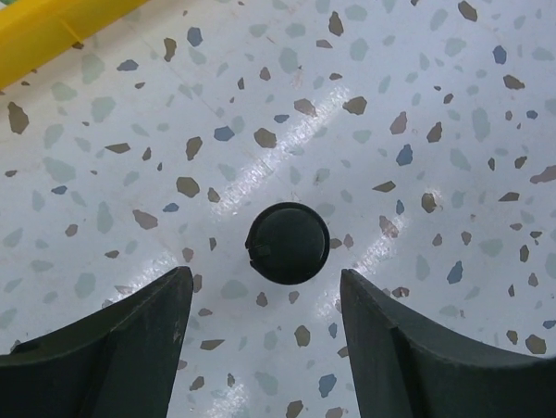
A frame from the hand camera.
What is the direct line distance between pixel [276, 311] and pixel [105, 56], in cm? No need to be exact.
roughly 24 cm

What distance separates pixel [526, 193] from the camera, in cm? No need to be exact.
Roughly 29 cm from the viewpoint.

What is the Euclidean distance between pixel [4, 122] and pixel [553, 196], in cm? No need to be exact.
The distance is about 44 cm.

